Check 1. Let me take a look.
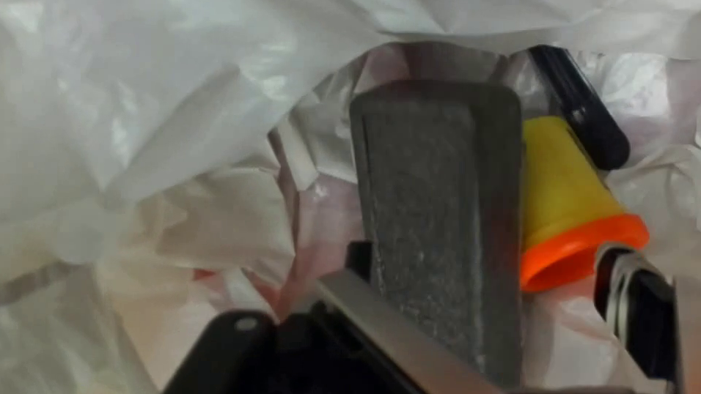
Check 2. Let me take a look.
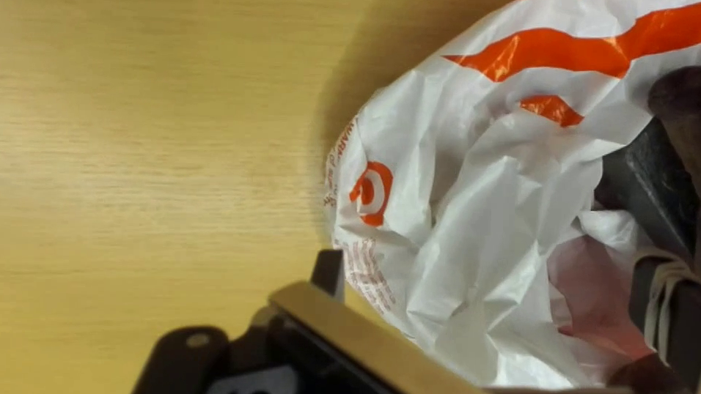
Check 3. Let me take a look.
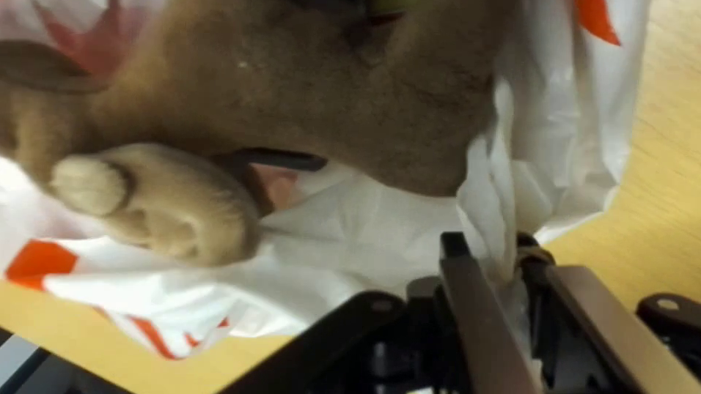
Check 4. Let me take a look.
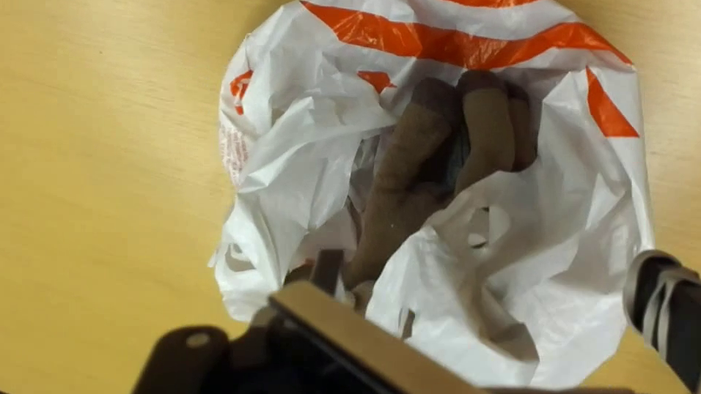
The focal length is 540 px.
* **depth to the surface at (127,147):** 51.6 centimetres
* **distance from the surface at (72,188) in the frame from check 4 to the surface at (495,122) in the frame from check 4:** 45.8 centimetres
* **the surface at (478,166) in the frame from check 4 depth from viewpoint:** 27.5 centimetres
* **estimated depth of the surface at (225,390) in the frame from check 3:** 9.1 centimetres
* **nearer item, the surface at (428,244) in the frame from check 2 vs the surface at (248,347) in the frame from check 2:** the surface at (248,347) in the frame from check 2
